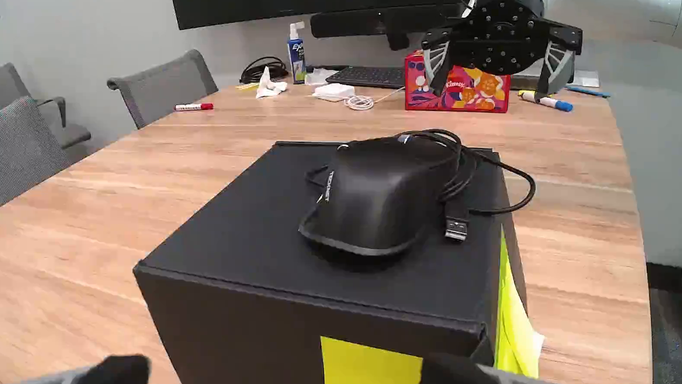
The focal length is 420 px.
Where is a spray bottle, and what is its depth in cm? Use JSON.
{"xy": [296, 53], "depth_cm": 132.3}
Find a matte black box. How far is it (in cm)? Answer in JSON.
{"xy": [242, 297], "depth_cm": 23.5}
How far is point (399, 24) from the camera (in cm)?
119.4
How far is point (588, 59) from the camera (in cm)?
111.5
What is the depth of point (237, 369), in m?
0.275
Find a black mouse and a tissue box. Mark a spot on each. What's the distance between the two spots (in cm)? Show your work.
Black mouse: pixel (384, 184), depth: about 23.1 cm
Tissue box: pixel (473, 89), depth: about 88.2 cm
Offset in the image plane: about 47.0 cm
Depth offset = 88.2 - 23.1 = 65.1 cm
Distance = sqrt(offset in the image plane^2 + depth offset^2) = sqrt(47.0^2 + 65.1^2) = 80.3 cm
